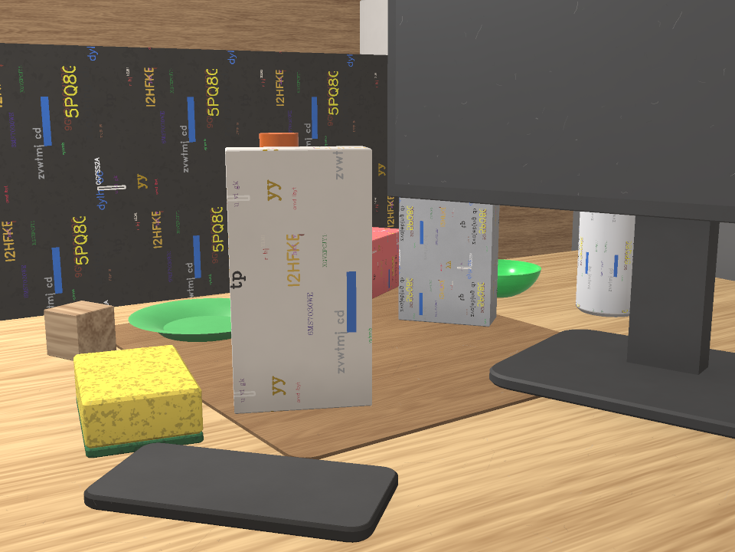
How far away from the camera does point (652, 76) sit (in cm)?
62.2

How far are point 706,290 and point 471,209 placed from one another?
0.791 ft

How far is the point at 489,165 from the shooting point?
0.71 meters

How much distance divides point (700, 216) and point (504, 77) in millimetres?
189

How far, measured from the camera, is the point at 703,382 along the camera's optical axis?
0.63m

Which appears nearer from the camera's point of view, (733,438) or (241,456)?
(241,456)

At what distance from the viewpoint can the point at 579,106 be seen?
2.158ft

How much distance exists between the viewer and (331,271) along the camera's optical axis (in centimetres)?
58.6

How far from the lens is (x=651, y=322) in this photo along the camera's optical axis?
0.66 m

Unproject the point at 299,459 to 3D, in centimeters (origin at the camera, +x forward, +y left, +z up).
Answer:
(50.5, 4.0, -10.7)

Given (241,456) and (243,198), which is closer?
(241,456)

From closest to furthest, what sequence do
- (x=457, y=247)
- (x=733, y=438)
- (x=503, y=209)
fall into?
(x=733, y=438)
(x=457, y=247)
(x=503, y=209)

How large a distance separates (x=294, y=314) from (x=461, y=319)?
28.1 centimetres

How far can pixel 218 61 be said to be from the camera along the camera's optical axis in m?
1.22

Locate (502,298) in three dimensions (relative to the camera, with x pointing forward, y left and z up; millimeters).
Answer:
(954, -149, -25)

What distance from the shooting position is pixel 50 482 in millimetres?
494

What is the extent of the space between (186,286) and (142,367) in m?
0.68
